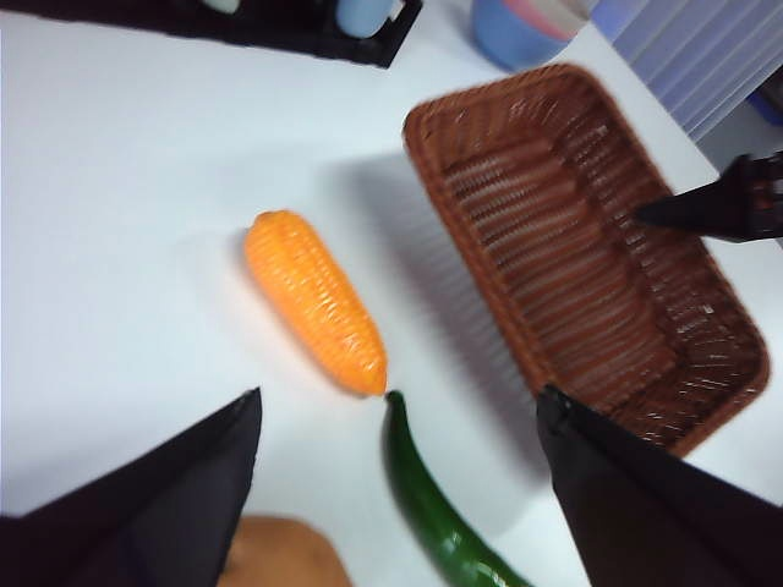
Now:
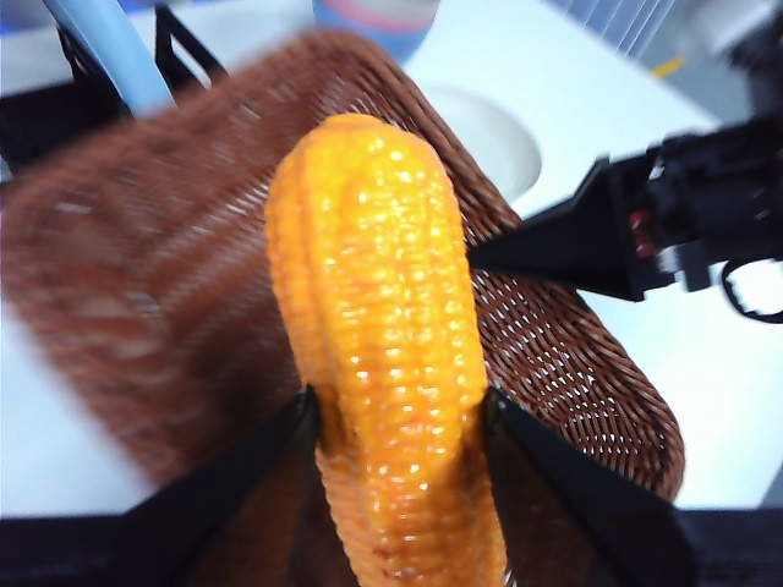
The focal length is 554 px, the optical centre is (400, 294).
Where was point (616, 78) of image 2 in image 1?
[690, 156]
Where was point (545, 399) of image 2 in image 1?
[674, 340]
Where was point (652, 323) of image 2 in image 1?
hidden
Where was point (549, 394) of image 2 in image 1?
[680, 336]
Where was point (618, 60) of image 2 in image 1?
[692, 144]
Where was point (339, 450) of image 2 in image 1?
moved
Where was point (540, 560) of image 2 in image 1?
on the gripper
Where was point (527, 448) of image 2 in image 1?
on the gripper
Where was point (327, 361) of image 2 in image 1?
moved
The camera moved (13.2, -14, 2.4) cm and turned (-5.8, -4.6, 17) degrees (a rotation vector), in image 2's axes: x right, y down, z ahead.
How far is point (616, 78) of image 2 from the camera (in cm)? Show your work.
Same point in image 1: (690, 156)
Lens distortion: small
With the camera's turn undone = (690, 156) rotated by (5.8, 4.6, -17) degrees = (694, -6)
Shift in y = -6 - 78 = -84 px
Pixels from centre = -6 - 294 = -300 px
Depth = (focal length * move down - pixels from centre * move ahead) / shift = (554 * (-14) - (-300) * 2.4) / (-84) = (-7756 - (-720)) / (-84) = -7036 / (-84) = 83.8 cm
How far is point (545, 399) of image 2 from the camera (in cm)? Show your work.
Same point in image 1: (674, 340)
Lens distortion: small
With the camera's turn undone = (674, 340) rotated by (5.8, 4.6, -17) degrees = (726, 193)
Shift in y = 193 - 399 = -206 px
Pixels from centre = 193 - 294 = -101 px
Depth = (focal length * move down - pixels from centre * move ahead) / shift = (554 * (-14) - (-101) * 2.4) / (-206) = (-7756 - (-242.4)) / (-206) = -7513.6 / (-206) = 36.5 cm
